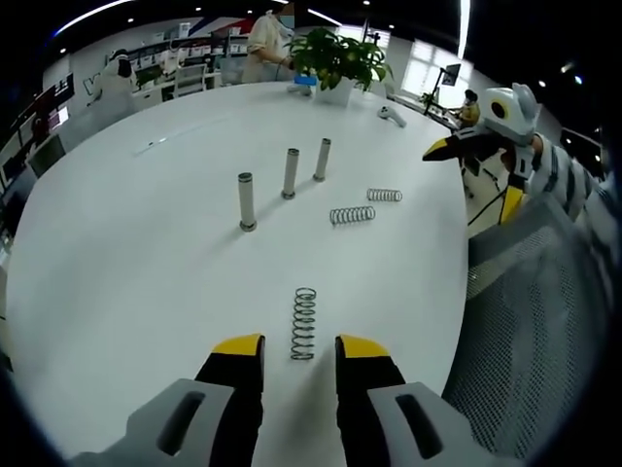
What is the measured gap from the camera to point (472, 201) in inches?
83.82

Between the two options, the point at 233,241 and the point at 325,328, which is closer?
the point at 325,328

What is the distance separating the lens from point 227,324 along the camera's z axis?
13.4 cm

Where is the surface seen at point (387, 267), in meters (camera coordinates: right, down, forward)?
(0.081, 0.024, 0.188)

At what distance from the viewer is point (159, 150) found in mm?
295

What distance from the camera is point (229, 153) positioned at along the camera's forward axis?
0.295 meters

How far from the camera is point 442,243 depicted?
22.5 cm

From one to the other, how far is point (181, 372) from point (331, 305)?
12.7cm

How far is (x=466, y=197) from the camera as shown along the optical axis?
214.3cm

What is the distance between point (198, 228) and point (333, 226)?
0.140 m

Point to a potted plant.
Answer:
[335, 60]

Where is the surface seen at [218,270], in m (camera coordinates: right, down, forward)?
(-0.073, 0.024, 0.161)

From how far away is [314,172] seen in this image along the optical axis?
0.281 meters

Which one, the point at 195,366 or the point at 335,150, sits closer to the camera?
the point at 195,366

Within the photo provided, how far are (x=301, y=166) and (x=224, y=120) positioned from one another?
11.77 inches

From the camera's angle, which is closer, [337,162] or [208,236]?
[208,236]

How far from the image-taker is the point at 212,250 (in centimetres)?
17.3

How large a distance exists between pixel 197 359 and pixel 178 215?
0.502ft
